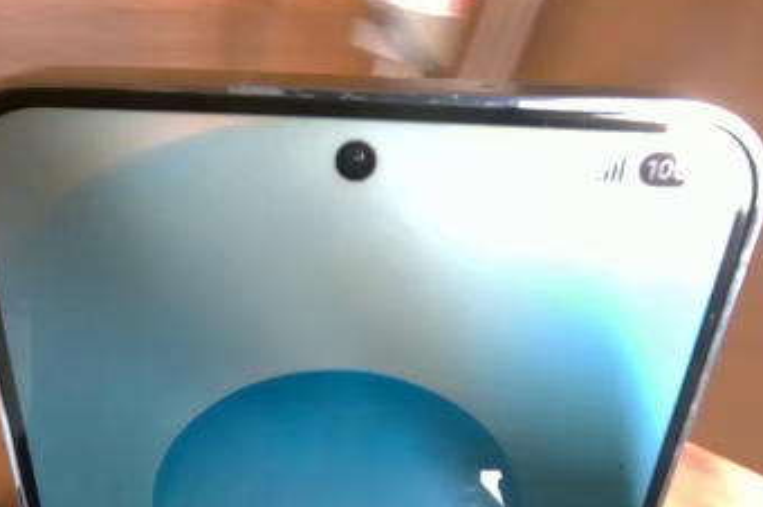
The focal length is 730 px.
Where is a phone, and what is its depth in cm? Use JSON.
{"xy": [360, 292], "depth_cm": 7.1}
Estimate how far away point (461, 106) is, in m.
0.063
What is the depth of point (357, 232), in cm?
6.9
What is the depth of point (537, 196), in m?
0.067
